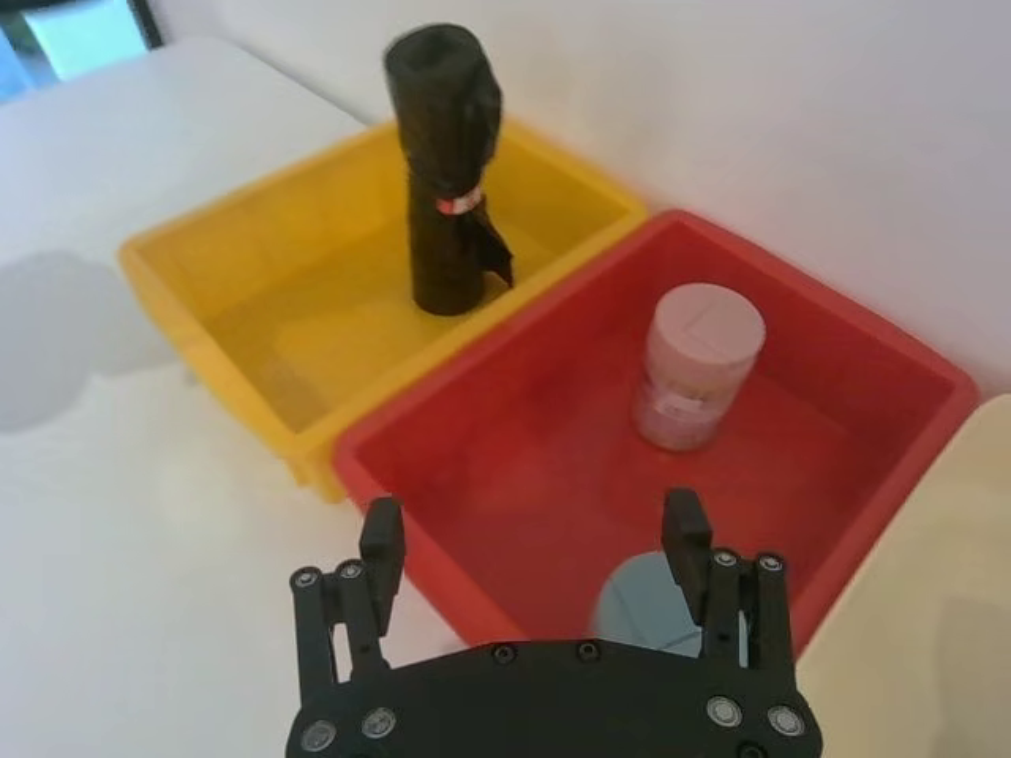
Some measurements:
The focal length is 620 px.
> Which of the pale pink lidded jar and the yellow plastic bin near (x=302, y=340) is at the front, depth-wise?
pale pink lidded jar
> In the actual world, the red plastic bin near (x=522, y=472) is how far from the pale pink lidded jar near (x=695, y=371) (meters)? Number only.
0.104
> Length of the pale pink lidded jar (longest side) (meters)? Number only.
0.088
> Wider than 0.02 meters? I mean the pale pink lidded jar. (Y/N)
Y
